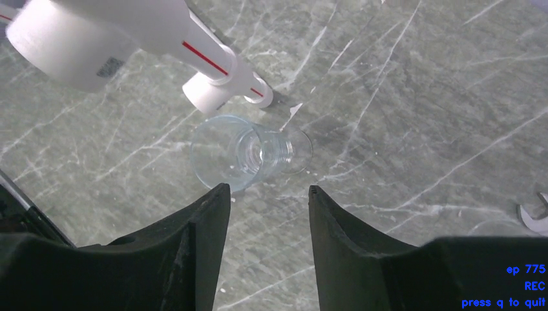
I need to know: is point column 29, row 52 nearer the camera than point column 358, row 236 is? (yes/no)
no

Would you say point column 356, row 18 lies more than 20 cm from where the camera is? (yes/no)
yes

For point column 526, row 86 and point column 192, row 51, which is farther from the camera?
point column 526, row 86

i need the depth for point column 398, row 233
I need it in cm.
38.3

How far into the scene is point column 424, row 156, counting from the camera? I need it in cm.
37.4

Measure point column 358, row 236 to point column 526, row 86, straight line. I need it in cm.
41.2

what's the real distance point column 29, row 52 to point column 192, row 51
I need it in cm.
7.8

